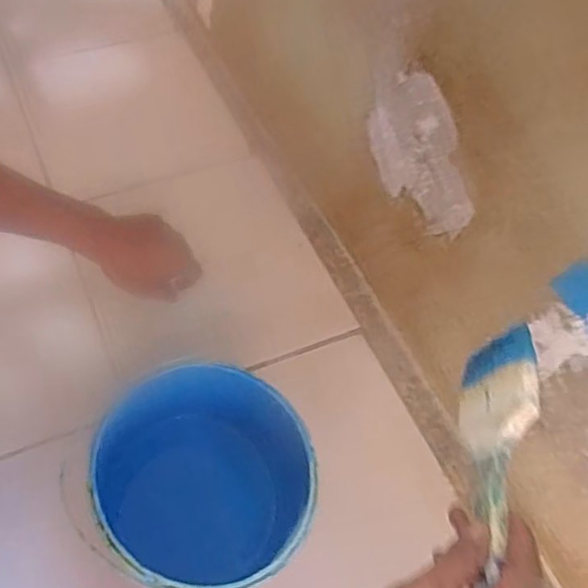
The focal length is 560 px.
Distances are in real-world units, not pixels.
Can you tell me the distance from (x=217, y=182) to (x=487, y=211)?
0.41m

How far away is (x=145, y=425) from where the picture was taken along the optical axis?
496 mm

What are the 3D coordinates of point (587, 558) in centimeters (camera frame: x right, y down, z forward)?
(27.1, 25.5, 61.5)

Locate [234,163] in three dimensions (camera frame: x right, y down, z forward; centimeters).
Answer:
(-9.7, -20.0, 85.9)

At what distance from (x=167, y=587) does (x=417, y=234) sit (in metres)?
0.45

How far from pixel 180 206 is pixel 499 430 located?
0.56 m

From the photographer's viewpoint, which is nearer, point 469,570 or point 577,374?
point 469,570

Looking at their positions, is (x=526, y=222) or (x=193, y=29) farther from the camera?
(x=193, y=29)

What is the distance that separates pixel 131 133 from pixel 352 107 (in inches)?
14.25

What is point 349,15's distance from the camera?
2.211ft

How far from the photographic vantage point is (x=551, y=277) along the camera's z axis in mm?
537

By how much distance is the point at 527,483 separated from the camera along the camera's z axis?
0.65 m

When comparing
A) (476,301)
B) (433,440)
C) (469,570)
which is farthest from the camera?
(433,440)

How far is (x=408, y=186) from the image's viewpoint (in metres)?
0.65

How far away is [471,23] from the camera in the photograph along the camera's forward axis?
52.8cm

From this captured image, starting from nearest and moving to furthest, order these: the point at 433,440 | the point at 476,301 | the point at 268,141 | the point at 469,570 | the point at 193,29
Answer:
1. the point at 469,570
2. the point at 476,301
3. the point at 433,440
4. the point at 268,141
5. the point at 193,29

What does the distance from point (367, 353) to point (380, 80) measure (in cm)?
32.4

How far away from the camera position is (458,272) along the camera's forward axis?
643 mm

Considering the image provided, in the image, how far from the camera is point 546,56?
18.87 inches

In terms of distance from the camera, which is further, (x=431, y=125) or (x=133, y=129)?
(x=133, y=129)

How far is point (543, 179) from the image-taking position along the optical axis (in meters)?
0.51

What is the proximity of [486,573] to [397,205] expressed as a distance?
40.4 cm

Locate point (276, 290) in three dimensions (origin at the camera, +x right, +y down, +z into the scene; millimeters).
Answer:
(-31, -4, 764)
